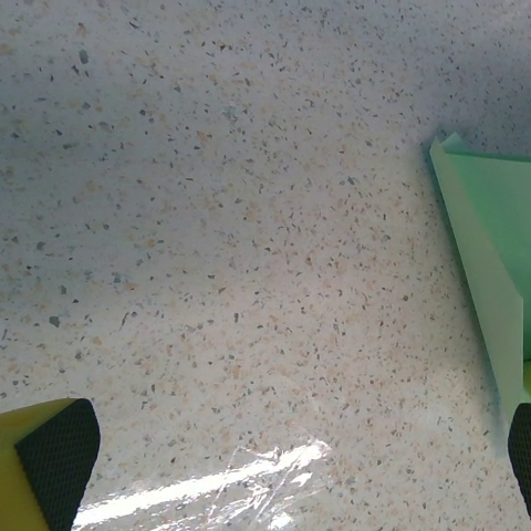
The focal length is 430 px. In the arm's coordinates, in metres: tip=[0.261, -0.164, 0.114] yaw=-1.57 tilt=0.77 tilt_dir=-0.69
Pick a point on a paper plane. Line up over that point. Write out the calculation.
Paper plane: pixel (519, 232)
Where the gripper would land: (174, 365)
Error right in the picture ≈ 0.215 m
Error up in the picture ≈ 0.073 m
Picture right, in the arm's axes = (cos(yaw), sin(yaw)) = (cos(-1.57), sin(-1.57)) = (0.001, -1.000)
Picture up, in the arm's axes = (-sin(yaw), cos(yaw)) = (1.000, 0.001)
Move = error right × picture right + error up × picture up = 0.215 × (0.001, -1.000) + 0.073 × (1.000, 0.001) = (0.073, -0.215) m
New position = tip + move = (0.261, -0.164) + (0.073, -0.215) = (0.334, -0.379) m
Length of the move = √(0.073² + (-0.215)²) = 0.227 m
Lined up before moving (within 0.02 m)? 0.227 ≥ 0.02, so no
